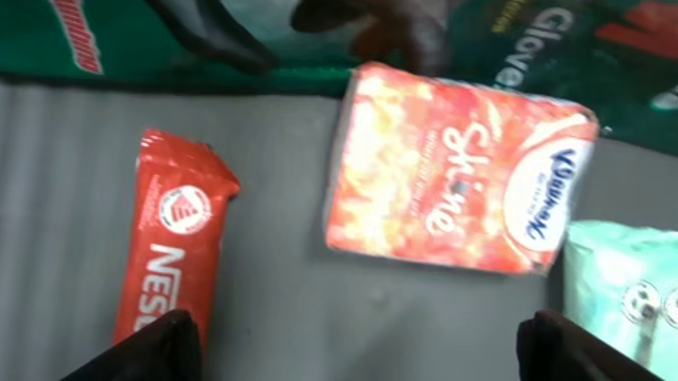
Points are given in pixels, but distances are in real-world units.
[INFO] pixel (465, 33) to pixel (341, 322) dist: 10.2 cm
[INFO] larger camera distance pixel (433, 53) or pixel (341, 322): pixel (341, 322)
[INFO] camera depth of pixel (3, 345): 15.2 cm
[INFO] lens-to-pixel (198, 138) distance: 15.5 cm
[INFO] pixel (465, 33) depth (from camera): 12.7 cm
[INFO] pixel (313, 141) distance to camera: 15.9 cm
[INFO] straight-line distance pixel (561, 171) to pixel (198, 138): 11.4 cm
